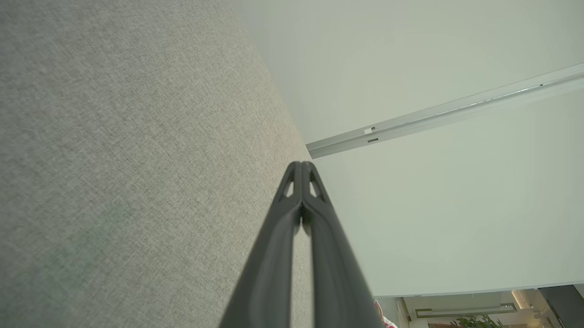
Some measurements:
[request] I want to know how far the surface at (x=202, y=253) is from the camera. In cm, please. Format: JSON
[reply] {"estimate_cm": 17.0}
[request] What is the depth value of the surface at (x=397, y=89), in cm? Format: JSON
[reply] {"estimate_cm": 64.1}
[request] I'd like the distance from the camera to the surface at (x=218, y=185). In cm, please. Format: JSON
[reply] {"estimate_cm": 19.9}
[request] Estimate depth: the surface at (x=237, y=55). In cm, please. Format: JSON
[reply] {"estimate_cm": 28.8}
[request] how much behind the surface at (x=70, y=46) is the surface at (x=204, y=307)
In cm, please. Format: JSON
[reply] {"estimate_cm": 3.9}
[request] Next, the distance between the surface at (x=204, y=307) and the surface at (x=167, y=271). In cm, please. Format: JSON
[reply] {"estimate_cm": 4.4}
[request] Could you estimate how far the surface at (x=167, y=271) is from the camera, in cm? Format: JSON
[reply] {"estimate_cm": 14.4}
